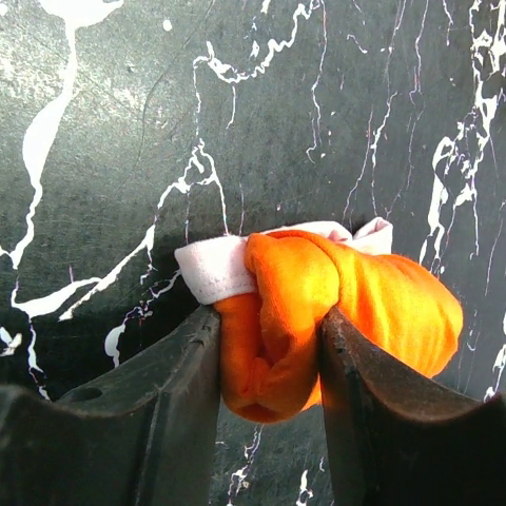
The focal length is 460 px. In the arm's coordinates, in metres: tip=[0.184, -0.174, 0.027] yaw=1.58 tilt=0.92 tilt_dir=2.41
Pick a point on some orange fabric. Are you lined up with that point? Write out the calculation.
Orange fabric: at (313, 273)
Where the gripper would land, going straight down: (233, 296)
Gap right in the picture ≈ -0.003 m
Gap up in the picture ≈ 0.019 m
Picture right, in the arm's axes = (cos(yaw), sin(yaw)) = (cos(1.58), sin(1.58)) = (-0.009, 1.000)
Picture up, in the arm's axes = (-sin(yaw), cos(yaw)) = (-1.000, -0.009)
Move = gap right × picture right + gap up × picture up = -0.003 × (-0.009, 1.000) + 0.019 × (-1.000, -0.009) = (-0.019, -0.003) m
Target = tip + move = (0.184, -0.174) + (-0.019, -0.003) = (0.165, -0.177) m
Length of the move = √((-0.019)² + (-0.003)²) = 0.019 m
Lined up (within 0.02 m)? 0.019 < 0.02, so yes
